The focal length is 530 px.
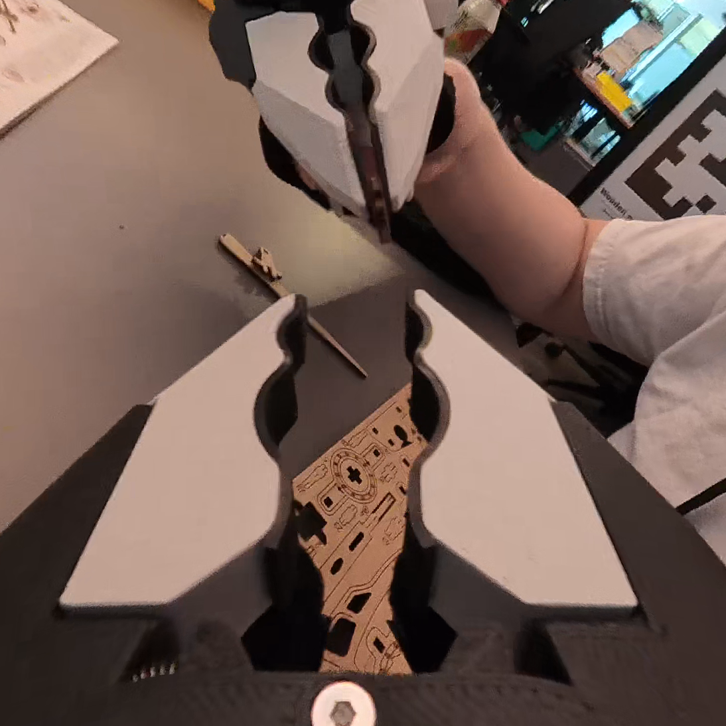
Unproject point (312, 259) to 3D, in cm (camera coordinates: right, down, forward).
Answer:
(-3.0, -6.3, 32.0)

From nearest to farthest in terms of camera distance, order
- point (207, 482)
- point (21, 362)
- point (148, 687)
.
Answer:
point (148, 687), point (207, 482), point (21, 362)

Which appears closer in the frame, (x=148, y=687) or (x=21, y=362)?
(x=148, y=687)

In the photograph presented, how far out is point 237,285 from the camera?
10.41 inches

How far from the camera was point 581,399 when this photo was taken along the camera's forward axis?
208.9 cm

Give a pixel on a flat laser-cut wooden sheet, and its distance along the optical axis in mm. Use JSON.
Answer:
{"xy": [360, 501], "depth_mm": 217}

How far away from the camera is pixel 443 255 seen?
1.356ft

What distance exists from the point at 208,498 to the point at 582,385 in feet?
7.544

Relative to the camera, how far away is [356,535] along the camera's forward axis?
0.669 feet

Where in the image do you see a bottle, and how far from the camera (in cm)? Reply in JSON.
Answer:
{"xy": [478, 18], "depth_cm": 80.4}

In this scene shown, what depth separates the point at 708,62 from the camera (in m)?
0.686

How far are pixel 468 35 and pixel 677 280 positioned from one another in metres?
0.634

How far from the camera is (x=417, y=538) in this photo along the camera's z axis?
7.2 cm

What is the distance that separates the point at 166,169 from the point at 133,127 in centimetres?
3.0

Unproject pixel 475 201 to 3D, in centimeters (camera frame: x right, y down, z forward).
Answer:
(8.0, -11.5, 37.3)

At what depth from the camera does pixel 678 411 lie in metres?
0.350

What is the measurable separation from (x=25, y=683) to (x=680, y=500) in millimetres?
348

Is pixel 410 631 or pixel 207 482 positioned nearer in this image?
pixel 207 482

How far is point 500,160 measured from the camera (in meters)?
0.367
